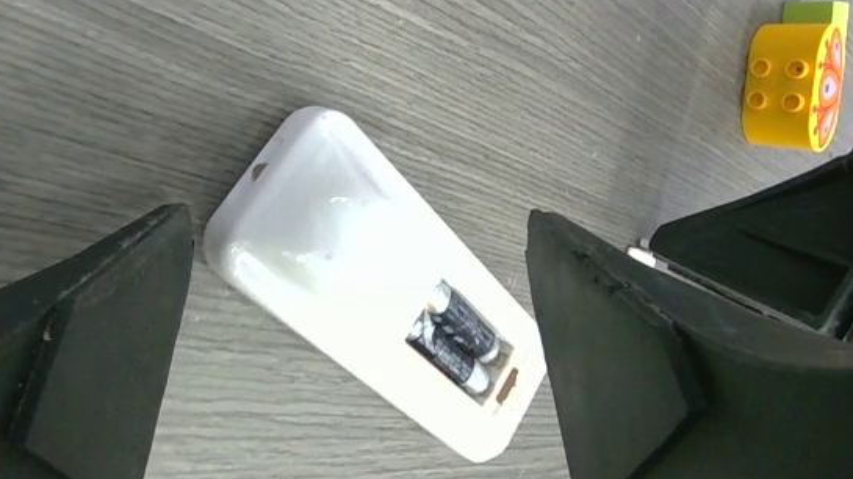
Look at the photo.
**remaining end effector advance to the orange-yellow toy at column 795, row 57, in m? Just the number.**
0.159

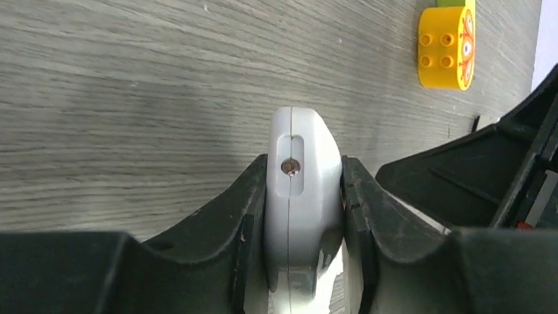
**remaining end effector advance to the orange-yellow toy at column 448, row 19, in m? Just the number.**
0.175

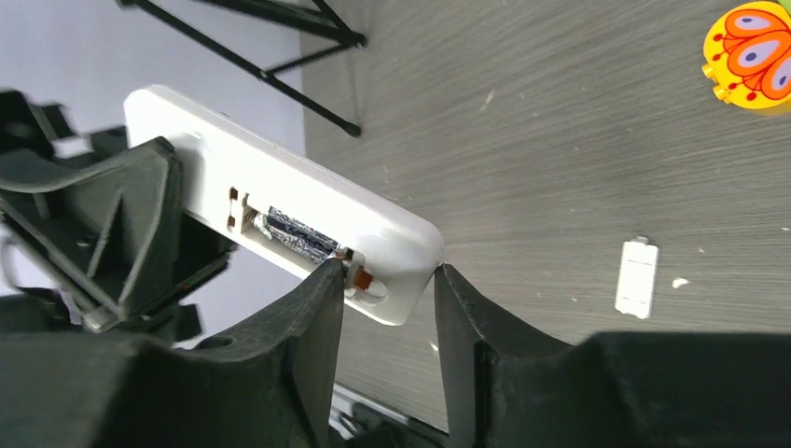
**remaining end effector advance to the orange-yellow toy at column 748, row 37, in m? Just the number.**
0.148

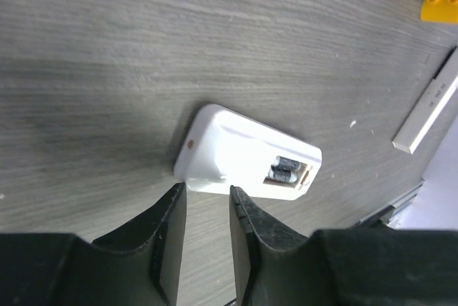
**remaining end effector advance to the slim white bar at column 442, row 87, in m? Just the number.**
0.221

